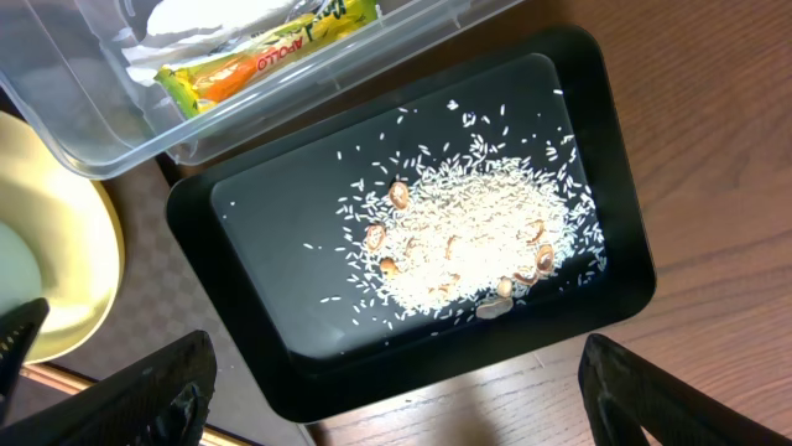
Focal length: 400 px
Question: how much left or right till im lined up with the black tray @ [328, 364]
Answer: Left by 2.0 inches.

Question: How far in the gripper's pointing direction does the black tray lie beyond the fingertips?
Answer: Roughly 6.6 inches.

